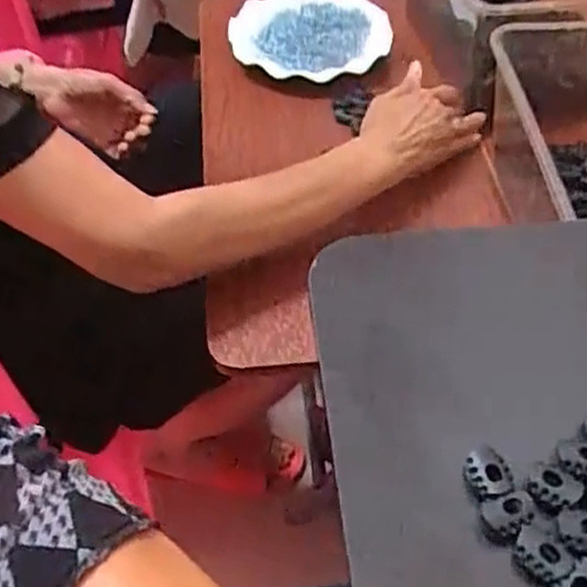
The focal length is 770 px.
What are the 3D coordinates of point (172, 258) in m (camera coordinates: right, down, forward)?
(-0.093, -0.027, 0.597)

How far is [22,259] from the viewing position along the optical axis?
62.2 cm

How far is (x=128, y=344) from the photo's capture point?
25.44 inches

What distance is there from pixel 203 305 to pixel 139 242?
0.230 ft

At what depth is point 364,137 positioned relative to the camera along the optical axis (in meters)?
0.689

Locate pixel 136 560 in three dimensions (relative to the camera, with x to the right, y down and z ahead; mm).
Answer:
(-56, 95, 276)

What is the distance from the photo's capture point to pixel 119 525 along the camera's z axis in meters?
0.288

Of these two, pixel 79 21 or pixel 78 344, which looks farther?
pixel 79 21

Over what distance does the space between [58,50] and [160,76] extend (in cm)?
18.3

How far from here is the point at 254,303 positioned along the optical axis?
24.14 inches

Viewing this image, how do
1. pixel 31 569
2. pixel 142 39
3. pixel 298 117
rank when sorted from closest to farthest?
pixel 31 569
pixel 298 117
pixel 142 39

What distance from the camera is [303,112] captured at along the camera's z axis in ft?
2.884

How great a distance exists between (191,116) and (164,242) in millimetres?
669

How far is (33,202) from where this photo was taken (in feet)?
1.921

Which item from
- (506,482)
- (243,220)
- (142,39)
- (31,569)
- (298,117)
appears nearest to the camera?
(31,569)

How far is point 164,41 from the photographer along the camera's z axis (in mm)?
1177

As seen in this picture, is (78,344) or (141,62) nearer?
(78,344)

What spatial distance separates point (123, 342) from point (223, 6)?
0.510 metres

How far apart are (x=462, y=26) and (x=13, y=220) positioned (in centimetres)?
55.9

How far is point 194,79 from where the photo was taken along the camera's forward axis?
3.783 feet

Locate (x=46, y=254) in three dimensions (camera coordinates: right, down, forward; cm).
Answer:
(-19.4, -3.1, 61.4)

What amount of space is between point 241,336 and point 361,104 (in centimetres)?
34.1
